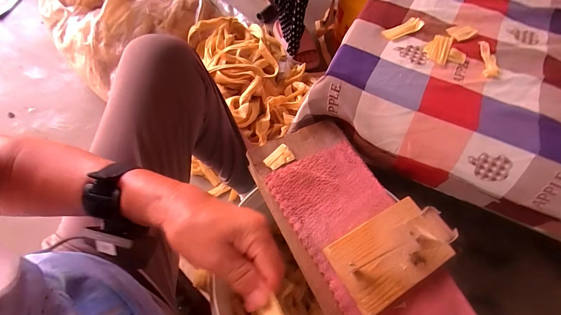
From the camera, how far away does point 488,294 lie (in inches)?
26.02

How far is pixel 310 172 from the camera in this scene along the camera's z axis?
42.2cm

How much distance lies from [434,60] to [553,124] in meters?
0.180

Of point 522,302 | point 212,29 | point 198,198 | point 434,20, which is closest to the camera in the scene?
point 198,198

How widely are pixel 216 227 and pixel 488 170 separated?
1.249 ft

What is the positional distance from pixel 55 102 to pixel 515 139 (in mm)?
1172

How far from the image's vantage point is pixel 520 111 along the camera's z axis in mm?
394

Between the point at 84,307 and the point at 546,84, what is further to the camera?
the point at 546,84

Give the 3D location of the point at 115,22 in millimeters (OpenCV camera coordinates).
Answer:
(-427, -350, 726)

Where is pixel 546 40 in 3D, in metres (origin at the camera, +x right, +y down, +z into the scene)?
(0.457, -0.201, 0.482)

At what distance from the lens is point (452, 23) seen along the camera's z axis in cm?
48.3

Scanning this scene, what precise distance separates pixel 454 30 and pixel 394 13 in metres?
0.103

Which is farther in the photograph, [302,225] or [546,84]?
[546,84]

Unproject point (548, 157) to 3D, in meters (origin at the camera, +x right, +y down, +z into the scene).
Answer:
(0.342, 0.000, 0.358)

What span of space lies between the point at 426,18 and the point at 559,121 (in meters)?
0.252

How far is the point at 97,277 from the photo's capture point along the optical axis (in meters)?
0.298

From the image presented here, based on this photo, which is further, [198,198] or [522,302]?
[522,302]

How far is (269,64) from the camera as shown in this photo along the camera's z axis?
821 millimetres

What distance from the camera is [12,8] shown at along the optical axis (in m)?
1.101

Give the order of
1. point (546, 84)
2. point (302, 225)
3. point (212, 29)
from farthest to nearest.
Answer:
1. point (212, 29)
2. point (546, 84)
3. point (302, 225)

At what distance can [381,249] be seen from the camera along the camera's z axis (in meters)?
0.355

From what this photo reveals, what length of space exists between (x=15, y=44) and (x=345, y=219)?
1.294 metres

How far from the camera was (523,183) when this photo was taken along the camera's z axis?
38.3 centimetres
